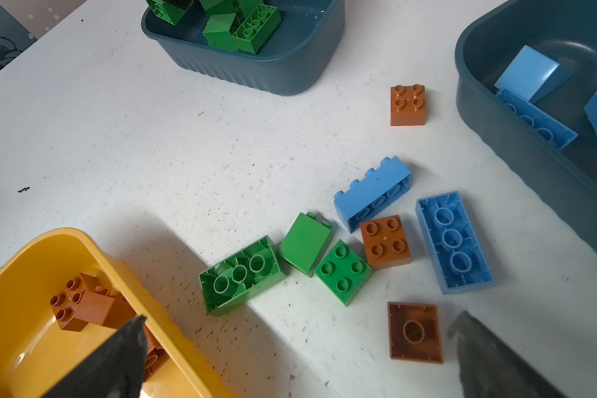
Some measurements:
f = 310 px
To push the green tipped brick at pixel (304, 242) away from the brown upturned brick at pixel (416, 332), should I put my hand on the right or left side of the green tipped brick at pixel (304, 242), as seen from the camera?
right
Printing this photo line by line beginning at the top, would the brown upturned brick at pixel (416, 332) start printing later than the brown studded square at pixel (387, 242)?
yes
Would the left-right distance between the brown upturned brick at pixel (416, 332) and the green oblong brick at pixel (241, 276) start shrinking if the brown upturned brick at pixel (416, 332) rolled toward the left of the picture?
yes
